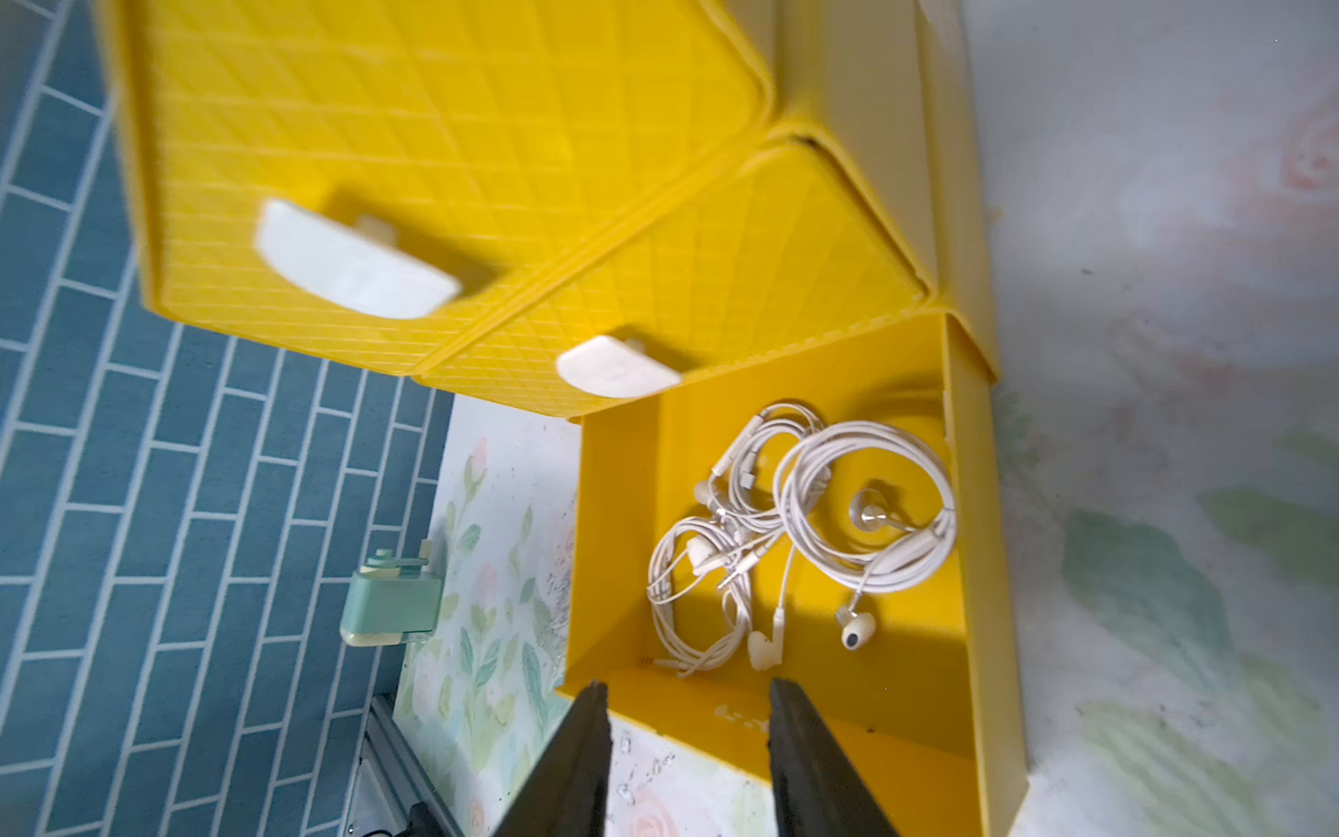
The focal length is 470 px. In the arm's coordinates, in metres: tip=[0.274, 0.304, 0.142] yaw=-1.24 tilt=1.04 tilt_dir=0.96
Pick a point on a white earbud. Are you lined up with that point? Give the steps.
White earbud: at (858, 623)
Spot straight below the gripper: (915, 654)
Error right in the picture ≈ -0.018 m
Error up in the picture ≈ 0.010 m
Picture right, in the arm's axes = (cos(yaw), sin(yaw)) = (cos(-1.24), sin(-1.24)) = (0.325, -0.946)
Picture up, in the arm's axes = (-sin(yaw), cos(yaw)) = (0.946, 0.325)
Move = error right · picture right + error up · picture up = -0.018 · (0.325, -0.946) + 0.010 · (0.946, 0.325) = (0.004, 0.020) m
New position = tip + move = (0.274, 0.304) + (0.004, 0.020) = (0.278, 0.324) m
Distance to move = √(0.004² + 0.020²) = 0.02040 m
Lined up (within 0.02 m)? 0.02040 ≥ 0.02, so no
